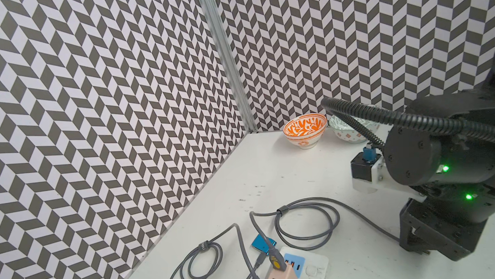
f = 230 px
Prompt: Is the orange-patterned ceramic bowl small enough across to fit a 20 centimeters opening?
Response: Yes

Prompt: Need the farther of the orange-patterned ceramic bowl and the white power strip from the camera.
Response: The orange-patterned ceramic bowl

